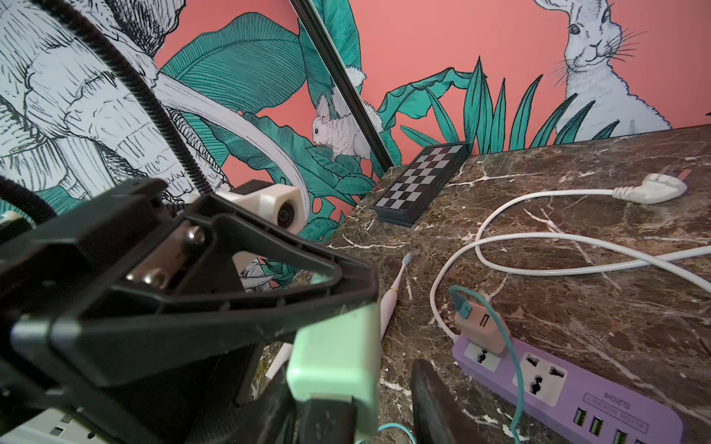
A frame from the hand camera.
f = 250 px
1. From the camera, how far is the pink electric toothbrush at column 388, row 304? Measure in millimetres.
Looks like 395 mm.
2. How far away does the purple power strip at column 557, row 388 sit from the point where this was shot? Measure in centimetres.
Roughly 21.2 cm.
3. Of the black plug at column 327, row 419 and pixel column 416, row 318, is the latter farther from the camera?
yes
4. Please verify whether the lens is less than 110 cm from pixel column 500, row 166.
yes
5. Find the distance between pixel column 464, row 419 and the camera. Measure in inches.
It's about 2.6 in away.
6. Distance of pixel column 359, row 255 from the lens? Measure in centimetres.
About 56.5 cm from the camera.
